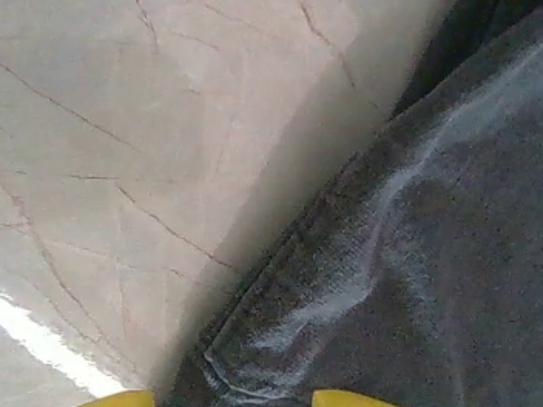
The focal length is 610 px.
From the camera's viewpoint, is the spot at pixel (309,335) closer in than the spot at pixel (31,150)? No
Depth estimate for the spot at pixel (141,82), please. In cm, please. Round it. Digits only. 12
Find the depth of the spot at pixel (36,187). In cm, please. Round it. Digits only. 12
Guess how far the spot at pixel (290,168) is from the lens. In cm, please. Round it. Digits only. 14
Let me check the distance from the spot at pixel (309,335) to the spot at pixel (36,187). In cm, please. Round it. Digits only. 8
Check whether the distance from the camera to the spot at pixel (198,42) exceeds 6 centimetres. Yes
